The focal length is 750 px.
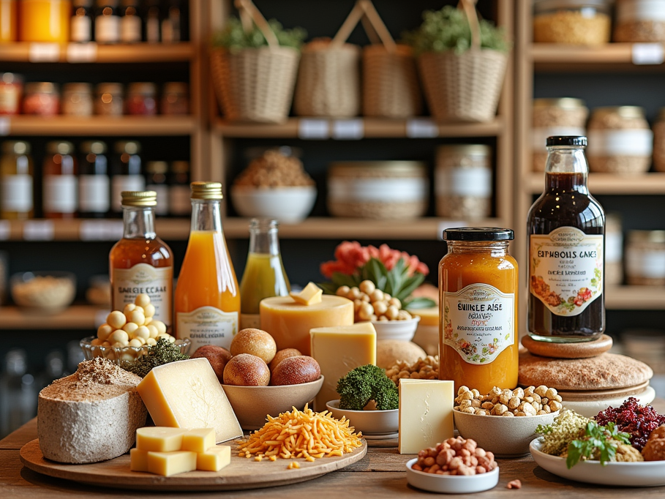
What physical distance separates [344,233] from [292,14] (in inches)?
36.4

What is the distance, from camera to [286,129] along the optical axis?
2554 mm

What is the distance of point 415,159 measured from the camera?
9.49ft

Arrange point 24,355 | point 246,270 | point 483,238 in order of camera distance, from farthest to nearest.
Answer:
point 24,355, point 246,270, point 483,238

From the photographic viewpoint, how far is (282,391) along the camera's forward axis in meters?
1.02

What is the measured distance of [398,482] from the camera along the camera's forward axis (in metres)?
0.89

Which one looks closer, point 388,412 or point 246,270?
point 388,412

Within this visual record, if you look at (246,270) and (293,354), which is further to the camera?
(246,270)

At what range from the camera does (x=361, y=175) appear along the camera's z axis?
98.6 inches

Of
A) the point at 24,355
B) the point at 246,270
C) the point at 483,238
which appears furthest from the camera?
the point at 24,355

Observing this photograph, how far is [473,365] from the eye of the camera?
103cm

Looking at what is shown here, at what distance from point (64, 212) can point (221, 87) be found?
72cm

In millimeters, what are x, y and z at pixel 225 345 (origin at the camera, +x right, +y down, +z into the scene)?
(-173, 156, 1208)

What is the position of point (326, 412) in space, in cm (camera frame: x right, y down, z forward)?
(-1, 22, 101)

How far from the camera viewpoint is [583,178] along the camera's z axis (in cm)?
111

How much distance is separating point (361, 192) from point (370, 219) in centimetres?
10

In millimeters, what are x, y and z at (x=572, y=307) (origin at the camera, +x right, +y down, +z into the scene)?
(354, 86, 1093)

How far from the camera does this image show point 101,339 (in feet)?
3.64

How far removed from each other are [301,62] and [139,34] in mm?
599

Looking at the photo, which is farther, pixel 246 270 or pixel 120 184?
pixel 120 184

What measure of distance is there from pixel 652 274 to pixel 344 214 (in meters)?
1.10

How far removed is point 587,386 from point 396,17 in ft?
6.95

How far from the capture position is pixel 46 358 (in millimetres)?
2967
